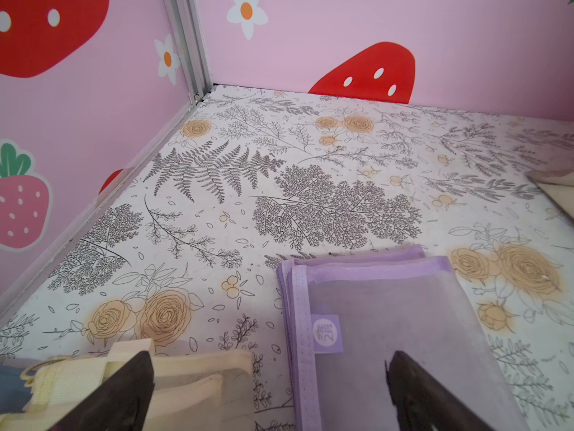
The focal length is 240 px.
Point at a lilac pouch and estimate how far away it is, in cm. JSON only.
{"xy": [384, 307], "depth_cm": 17.0}
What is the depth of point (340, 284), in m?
0.181
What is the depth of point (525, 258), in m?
0.189
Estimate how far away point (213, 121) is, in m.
0.340
